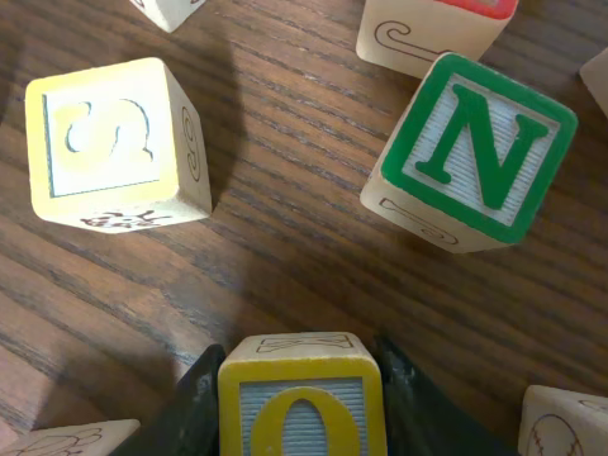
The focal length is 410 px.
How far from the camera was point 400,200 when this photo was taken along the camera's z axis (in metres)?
0.085

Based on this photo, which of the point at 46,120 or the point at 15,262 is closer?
the point at 46,120

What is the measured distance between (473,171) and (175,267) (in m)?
0.075

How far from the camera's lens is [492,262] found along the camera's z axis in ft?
0.350

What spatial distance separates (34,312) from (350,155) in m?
0.094

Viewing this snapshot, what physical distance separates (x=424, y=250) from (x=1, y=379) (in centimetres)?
11.5

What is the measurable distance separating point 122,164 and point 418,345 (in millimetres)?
81

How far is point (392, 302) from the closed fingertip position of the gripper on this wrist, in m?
0.033

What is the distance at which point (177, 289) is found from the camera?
106 millimetres

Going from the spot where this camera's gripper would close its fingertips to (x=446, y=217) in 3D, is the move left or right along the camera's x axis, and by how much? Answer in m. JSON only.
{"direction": "right", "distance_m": 0.032}

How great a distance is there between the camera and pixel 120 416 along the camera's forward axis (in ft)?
0.336

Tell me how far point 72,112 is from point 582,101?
125 millimetres

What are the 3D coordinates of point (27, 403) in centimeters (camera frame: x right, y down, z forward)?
(-7.2, 4.6, 10.3)

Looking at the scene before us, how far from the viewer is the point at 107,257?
107 millimetres

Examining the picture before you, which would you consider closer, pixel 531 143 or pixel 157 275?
pixel 531 143

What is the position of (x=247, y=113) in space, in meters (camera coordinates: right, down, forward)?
(-0.016, -0.031, 0.112)

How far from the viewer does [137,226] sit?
10.1cm

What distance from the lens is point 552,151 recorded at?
0.259 feet

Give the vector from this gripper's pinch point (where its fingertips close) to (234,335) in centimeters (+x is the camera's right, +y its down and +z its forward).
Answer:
(-1.4, -0.7, 1.0)

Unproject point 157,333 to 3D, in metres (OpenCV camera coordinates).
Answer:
(-0.038, 0.027, 0.105)

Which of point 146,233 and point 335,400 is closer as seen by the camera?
point 335,400

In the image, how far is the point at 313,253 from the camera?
4.22 inches

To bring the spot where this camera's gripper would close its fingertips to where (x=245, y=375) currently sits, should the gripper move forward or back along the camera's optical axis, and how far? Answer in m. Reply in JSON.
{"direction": "back", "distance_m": 0.021}

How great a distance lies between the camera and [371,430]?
0.074 m

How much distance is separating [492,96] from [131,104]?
7.1 centimetres
